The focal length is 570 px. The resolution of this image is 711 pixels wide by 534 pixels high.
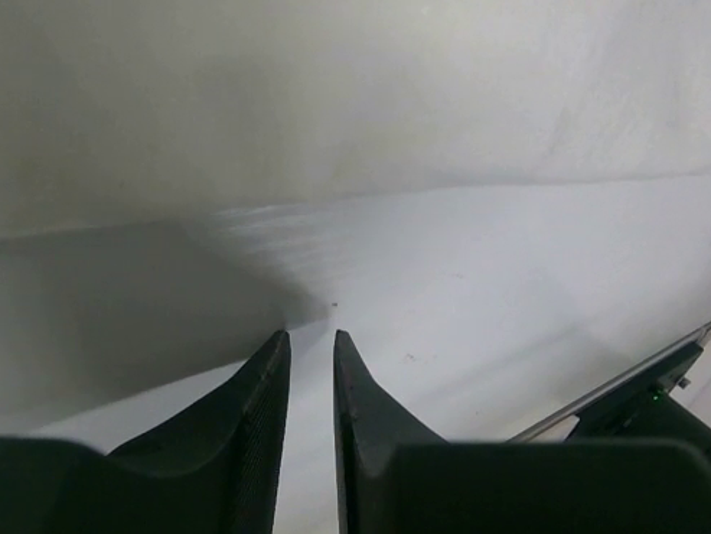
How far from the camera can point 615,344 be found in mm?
357

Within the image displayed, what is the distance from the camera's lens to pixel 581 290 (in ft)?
0.863

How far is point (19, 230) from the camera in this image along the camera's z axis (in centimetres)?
9.1

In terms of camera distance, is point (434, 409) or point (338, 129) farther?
point (434, 409)

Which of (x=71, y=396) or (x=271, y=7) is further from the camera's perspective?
(x=71, y=396)

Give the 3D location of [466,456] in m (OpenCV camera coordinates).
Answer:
(0.007, 0.011, 0.034)

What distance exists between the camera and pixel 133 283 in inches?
4.36

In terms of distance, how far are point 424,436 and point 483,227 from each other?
109mm

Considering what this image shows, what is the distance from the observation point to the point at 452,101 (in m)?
0.137

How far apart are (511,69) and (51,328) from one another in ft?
0.394

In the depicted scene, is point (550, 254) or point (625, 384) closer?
point (550, 254)

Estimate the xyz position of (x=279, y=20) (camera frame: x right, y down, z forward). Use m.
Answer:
(-0.013, -0.042, 0.097)

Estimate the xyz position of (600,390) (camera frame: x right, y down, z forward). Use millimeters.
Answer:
(171, 86, 400)

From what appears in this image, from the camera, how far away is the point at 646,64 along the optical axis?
0.181 m

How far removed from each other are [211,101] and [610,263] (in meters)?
0.220

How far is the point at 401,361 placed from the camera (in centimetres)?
19.7

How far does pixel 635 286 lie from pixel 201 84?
27.9 cm

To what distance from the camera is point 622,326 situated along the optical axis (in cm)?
34.3

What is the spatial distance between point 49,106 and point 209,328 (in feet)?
0.204

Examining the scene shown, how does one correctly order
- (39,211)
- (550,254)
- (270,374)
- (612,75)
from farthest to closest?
(550,254), (612,75), (270,374), (39,211)

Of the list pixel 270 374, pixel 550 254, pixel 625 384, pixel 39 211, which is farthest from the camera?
pixel 625 384

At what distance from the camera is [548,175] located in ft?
0.606

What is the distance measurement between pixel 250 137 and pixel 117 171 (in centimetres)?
2.5
